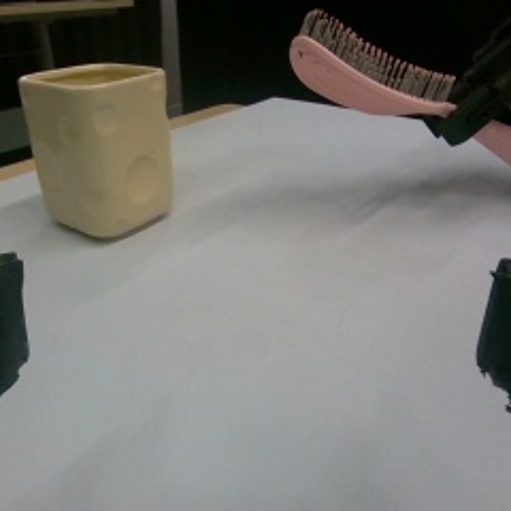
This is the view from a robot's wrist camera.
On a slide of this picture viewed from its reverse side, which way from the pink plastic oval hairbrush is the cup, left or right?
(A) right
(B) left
A
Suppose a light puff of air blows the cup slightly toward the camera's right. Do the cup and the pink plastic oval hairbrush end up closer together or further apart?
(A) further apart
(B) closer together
B
